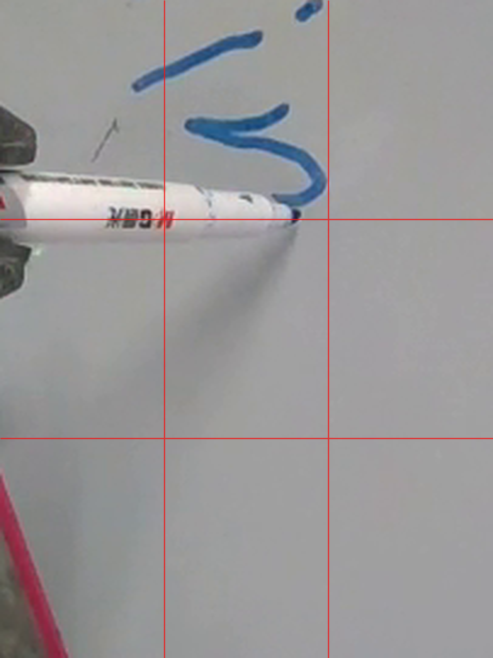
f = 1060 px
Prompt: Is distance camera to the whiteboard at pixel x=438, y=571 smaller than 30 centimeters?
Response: yes

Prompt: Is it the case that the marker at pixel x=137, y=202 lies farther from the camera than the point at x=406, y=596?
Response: no

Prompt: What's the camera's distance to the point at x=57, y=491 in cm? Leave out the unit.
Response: 22.6

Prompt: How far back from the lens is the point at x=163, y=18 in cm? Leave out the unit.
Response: 19.5

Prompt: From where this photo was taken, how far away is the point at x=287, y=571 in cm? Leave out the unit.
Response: 20.3

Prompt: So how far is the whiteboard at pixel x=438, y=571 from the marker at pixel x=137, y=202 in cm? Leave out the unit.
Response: 8.5

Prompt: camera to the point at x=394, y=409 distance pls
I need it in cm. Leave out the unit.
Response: 18.8

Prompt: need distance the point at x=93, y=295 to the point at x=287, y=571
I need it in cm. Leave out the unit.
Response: 6.6

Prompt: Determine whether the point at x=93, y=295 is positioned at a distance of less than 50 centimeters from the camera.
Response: yes

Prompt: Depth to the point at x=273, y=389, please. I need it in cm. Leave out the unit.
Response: 19.8

